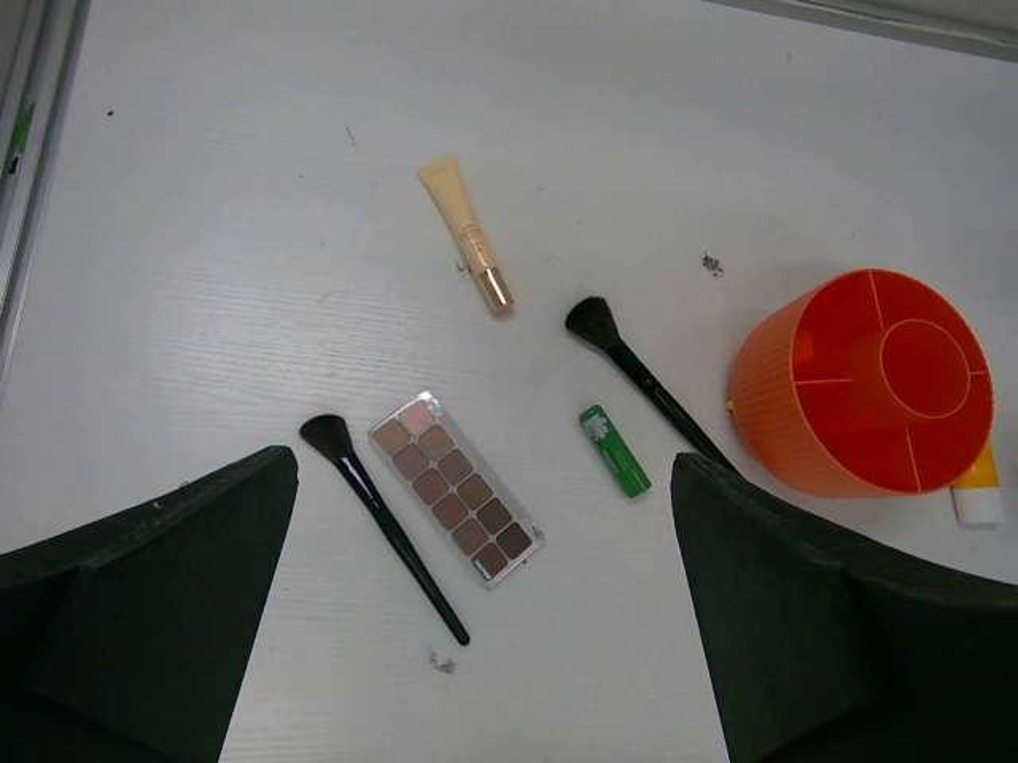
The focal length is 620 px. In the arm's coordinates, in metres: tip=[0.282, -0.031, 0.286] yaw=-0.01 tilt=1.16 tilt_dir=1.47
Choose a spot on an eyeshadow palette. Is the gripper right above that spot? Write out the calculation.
Eyeshadow palette: at (422, 444)
Spot straight below the gripper: (411, 524)
Error right in the picture ≈ 0.005 m
Error up in the picture ≈ 0.053 m
Picture right, in the arm's axes = (cos(yaw), sin(yaw)) = (cos(-0.01), sin(-0.01)) = (1.000, -0.010)
Picture up, in the arm's axes = (-sin(yaw), cos(yaw)) = (0.010, 1.000)
Move = error right × picture right + error up × picture up = 0.005 × (1.000, -0.010) + 0.053 × (0.010, 1.000) = (0.006, 0.053) m
New position = tip + move = (0.282, -0.031) + (0.006, 0.053) = (0.288, 0.022) m
Length of the move = √(0.006² + 0.053²) = 0.053 m
Lined up (within 0.02 m)? 0.053 ≥ 0.02, so no
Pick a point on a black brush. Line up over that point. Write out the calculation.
Black brush: at (589, 321)
Spot straight below the gripper: (411, 524)
Error right in the picture ≈ 0.120 m
Error up in the picture ≈ 0.143 m
Picture right, in the arm's axes = (cos(yaw), sin(yaw)) = (cos(-0.01), sin(-0.01)) = (1.000, -0.010)
Picture up, in the arm's axes = (-sin(yaw), cos(yaw)) = (0.010, 1.000)
Move = error right × picture right + error up × picture up = 0.120 × (1.000, -0.010) + 0.143 × (0.010, 1.000) = (0.121, 0.142) m
New position = tip + move = (0.282, -0.031) + (0.121, 0.142) = (0.403, 0.111) m
Length of the move = √(0.121² + 0.142²) = 0.187 m
Lined up before moving (within 0.02 m)? 0.187 ≥ 0.02, so no
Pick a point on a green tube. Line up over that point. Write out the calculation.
Green tube: at (595, 422)
Spot straight below the gripper: (411, 524)
Error right in the picture ≈ 0.122 m
Error up in the picture ≈ 0.070 m
Picture right, in the arm's axes = (cos(yaw), sin(yaw)) = (cos(-0.01), sin(-0.01)) = (1.000, -0.010)
Picture up, in the arm's axes = (-sin(yaw), cos(yaw)) = (0.010, 1.000)
Move = error right × picture right + error up × picture up = 0.122 × (1.000, -0.010) + 0.070 × (0.010, 1.000) = (0.123, 0.069) m
New position = tip + move = (0.282, -0.031) + (0.123, 0.069) = (0.405, 0.038) m
Length of the move = √(0.123² + 0.069²) = 0.141 m
Lined up before moving (within 0.02 m)? 0.141 ≥ 0.02, so no
